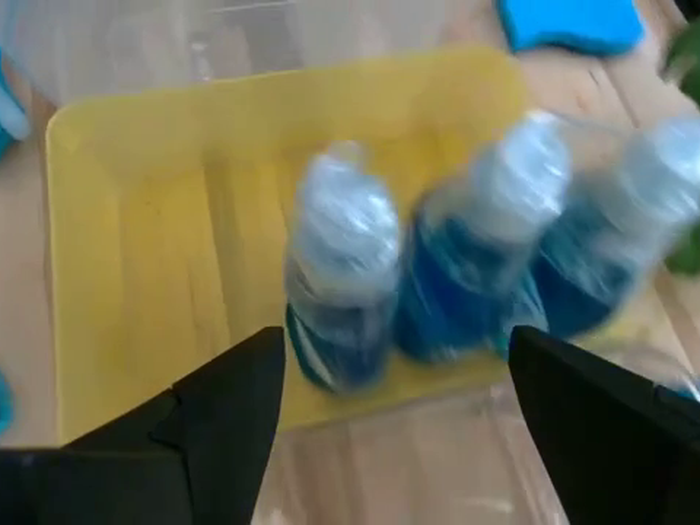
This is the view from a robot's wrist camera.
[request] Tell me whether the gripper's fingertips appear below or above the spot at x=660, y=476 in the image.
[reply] above
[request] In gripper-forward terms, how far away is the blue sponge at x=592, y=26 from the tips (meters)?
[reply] about 0.304 meters
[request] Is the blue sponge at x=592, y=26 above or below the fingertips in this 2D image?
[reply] above
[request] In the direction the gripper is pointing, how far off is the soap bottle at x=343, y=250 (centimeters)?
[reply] about 1.6 centimeters
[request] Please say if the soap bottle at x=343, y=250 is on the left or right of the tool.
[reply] left
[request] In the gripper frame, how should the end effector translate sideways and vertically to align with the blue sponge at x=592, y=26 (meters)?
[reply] 0.166 meters to the right and 0.099 meters up
